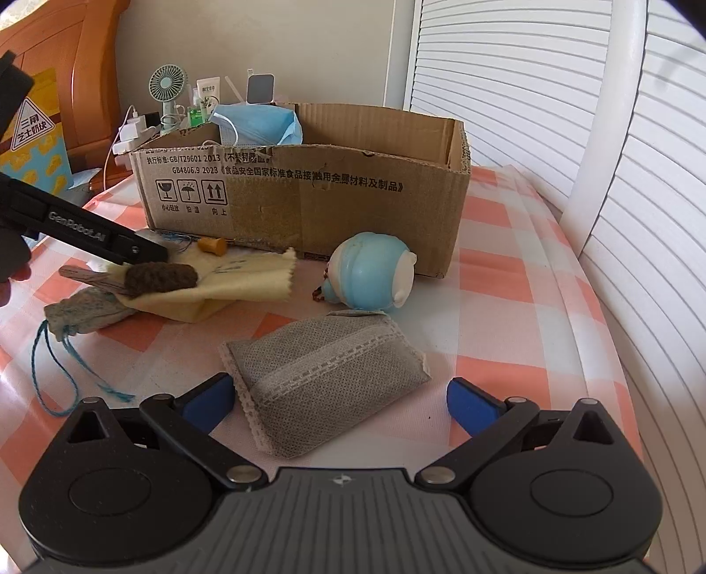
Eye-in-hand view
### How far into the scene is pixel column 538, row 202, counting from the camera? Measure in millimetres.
342

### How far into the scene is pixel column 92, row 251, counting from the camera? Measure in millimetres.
143

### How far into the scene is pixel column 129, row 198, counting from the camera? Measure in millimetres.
312

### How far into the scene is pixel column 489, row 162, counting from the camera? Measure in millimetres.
519

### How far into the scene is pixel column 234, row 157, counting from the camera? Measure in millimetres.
188

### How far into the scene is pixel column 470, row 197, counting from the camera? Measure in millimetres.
324

